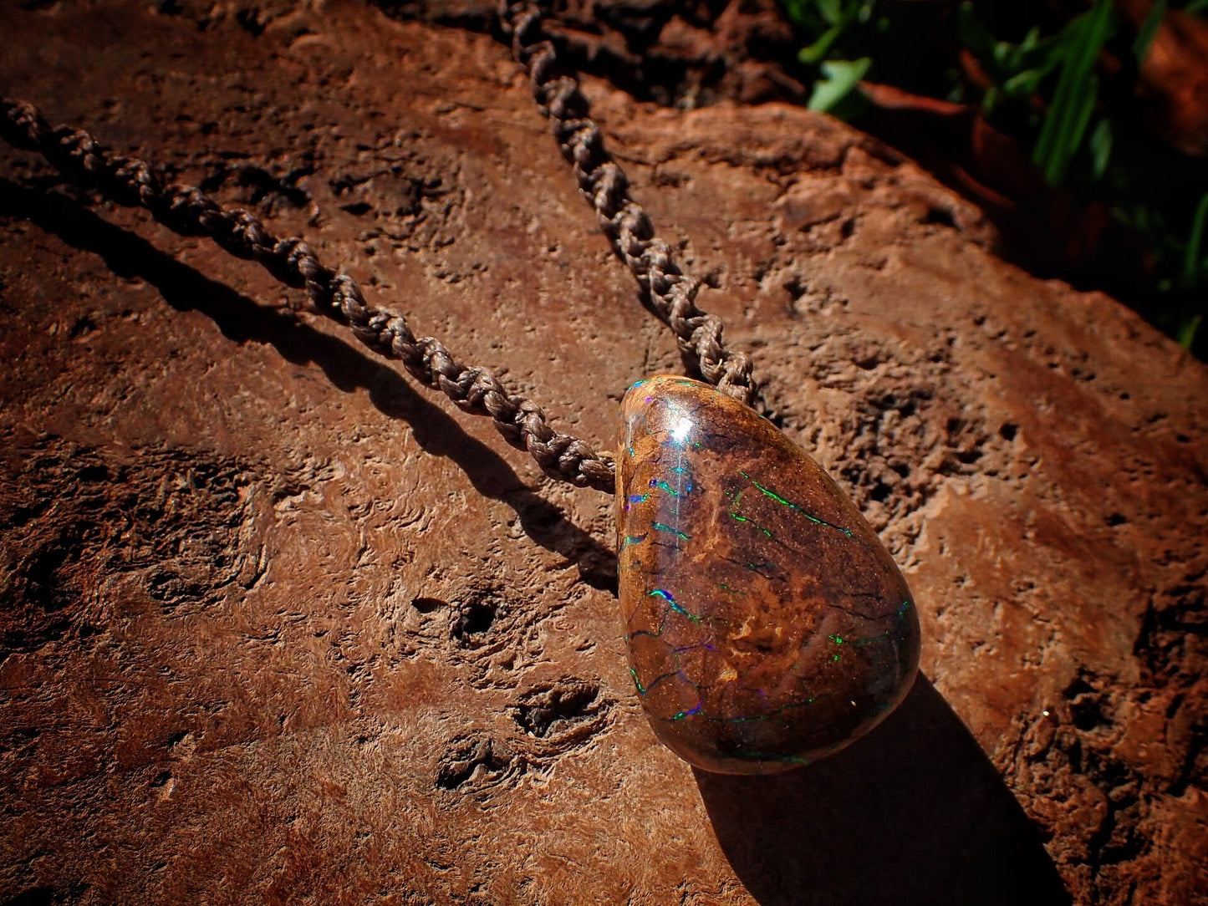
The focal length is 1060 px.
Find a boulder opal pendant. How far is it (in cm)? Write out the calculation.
Location: (751, 590)
Edge pixels: (660, 376), (823, 753)
Size in the image = sqrt((823 - 660)**2 + (753 - 376)**2) = 411 px
Actual size ~ 3.1 cm
Depth = focal length * actual size / size in the image = 1060 * 3.1 / 411 = 8.0 cm
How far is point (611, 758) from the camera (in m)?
0.087
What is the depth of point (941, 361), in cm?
10.8
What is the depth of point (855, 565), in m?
0.081
